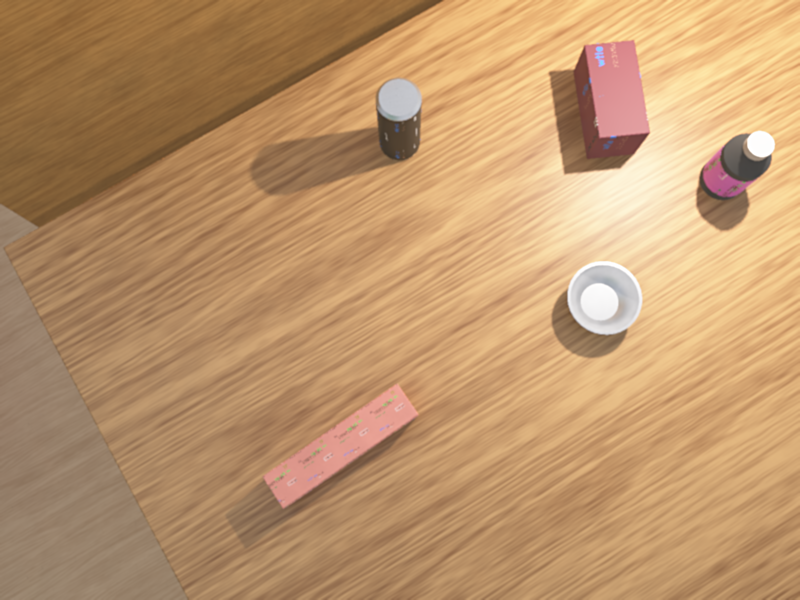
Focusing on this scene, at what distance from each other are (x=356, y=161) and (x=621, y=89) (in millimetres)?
341

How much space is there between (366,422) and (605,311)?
326 mm

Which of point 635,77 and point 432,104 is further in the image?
point 432,104

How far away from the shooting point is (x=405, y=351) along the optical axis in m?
0.998

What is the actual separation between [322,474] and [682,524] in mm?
429

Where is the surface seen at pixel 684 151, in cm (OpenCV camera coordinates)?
(36.8, -19.2, 104.4)

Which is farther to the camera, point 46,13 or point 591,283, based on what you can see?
point 591,283

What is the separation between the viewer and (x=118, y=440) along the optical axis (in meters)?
0.981

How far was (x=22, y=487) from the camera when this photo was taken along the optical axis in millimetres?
1885

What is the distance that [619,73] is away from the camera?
0.989 m

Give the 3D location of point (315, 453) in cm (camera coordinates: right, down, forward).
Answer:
(-9.8, 17.8, 93.7)

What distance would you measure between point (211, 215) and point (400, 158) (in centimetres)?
25.3

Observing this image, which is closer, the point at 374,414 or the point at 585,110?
the point at 374,414

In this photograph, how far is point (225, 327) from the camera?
1007mm

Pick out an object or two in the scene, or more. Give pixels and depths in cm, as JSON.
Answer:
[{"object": "bottle", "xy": [737, 165], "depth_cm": 94.4}, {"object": "bowl", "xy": [604, 298], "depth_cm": 100.4}]

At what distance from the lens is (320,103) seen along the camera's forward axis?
106.2 cm

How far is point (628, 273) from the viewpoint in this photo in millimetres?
982

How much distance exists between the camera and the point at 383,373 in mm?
993
